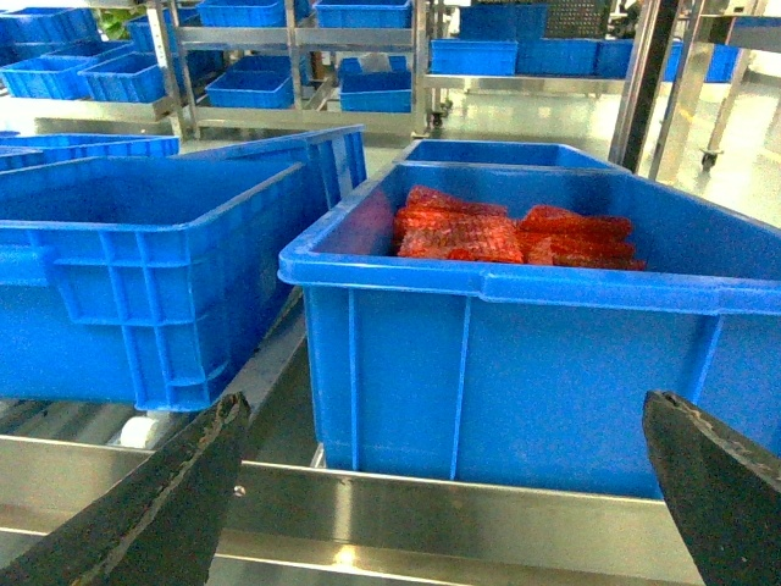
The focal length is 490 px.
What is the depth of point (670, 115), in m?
0.91
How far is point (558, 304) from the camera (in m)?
0.26
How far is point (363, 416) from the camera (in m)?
0.33
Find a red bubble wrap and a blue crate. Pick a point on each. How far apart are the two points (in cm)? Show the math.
Red bubble wrap: at (421, 195), depth ≈ 69.4 cm
Blue crate: at (459, 371), depth ≈ 29.9 cm
Offset in the image plane ≈ 19.5 cm
Depth offset = 69.4 - 29.9 = 39.5 cm
Straight-line distance = sqrt(offset in the image plane^2 + depth offset^2) = sqrt(19.5^2 + 39.5^2) = 44.1 cm
